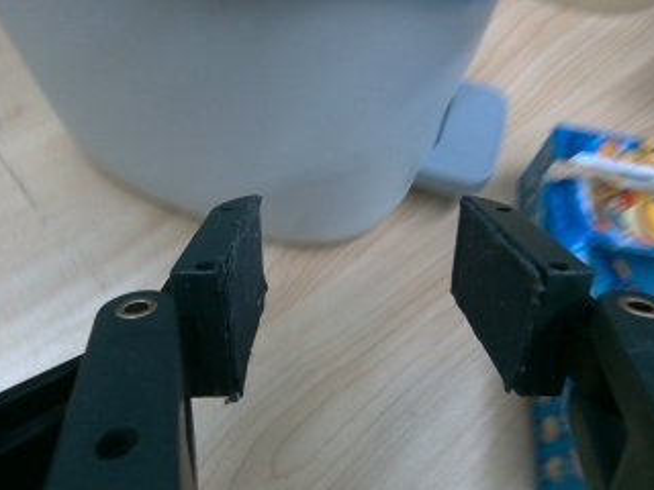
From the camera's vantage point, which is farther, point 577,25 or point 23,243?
point 577,25

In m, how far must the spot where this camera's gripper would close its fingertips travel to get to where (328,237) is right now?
0.090

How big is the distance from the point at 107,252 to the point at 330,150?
113 mm

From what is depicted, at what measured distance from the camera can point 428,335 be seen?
0.187 metres

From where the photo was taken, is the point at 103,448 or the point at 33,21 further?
the point at 33,21

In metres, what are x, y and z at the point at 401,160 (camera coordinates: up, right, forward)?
(0.033, 0.029, 0.171)

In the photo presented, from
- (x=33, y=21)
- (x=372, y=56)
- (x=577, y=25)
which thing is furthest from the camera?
(x=577, y=25)

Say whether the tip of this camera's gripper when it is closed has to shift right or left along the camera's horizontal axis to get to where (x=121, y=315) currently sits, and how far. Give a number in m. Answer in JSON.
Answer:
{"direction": "left", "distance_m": 0.039}

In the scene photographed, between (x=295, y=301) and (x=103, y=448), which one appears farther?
(x=295, y=301)

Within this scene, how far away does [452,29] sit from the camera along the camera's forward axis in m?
0.125

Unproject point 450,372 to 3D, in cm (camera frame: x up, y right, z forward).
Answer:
(-5.2, 5.0, 17.9)

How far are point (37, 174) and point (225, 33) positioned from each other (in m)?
0.150

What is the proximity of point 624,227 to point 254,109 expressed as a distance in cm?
16.2

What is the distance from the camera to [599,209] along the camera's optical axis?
19.1cm

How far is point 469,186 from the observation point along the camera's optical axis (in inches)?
7.74

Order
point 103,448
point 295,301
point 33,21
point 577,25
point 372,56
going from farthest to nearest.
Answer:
point 577,25
point 295,301
point 33,21
point 372,56
point 103,448

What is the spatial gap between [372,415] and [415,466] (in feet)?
0.076

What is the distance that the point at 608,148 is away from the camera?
19.5 centimetres

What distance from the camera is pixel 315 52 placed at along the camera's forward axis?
0.119 m

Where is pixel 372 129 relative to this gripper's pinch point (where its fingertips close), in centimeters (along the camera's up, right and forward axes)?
(3.4, 1.0, 4.0)

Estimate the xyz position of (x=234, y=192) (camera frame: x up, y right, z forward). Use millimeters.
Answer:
(21, -37, 178)

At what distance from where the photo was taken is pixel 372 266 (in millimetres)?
202

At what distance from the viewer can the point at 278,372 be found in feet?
0.573

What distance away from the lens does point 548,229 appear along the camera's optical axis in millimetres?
193

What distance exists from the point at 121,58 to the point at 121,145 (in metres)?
0.050

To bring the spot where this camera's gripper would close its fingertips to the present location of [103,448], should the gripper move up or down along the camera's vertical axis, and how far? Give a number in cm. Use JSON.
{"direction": "down", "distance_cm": 2.8}

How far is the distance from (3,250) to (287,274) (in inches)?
4.87
